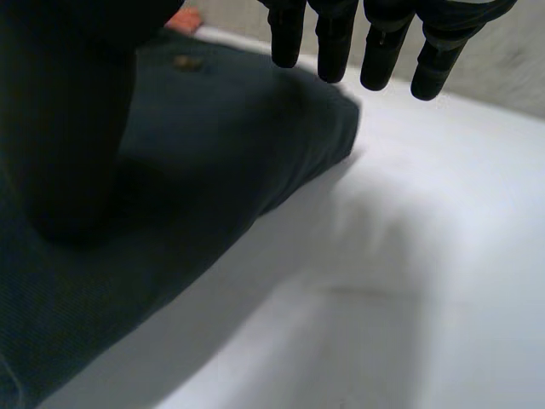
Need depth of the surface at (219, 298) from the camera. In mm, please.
151 millimeters
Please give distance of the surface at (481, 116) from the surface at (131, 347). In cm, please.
51.2 centimeters
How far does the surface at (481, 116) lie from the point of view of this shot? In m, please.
0.461 meters
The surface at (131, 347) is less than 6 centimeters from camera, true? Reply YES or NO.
NO
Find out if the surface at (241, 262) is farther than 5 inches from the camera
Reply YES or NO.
YES
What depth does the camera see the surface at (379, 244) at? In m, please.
0.197 meters
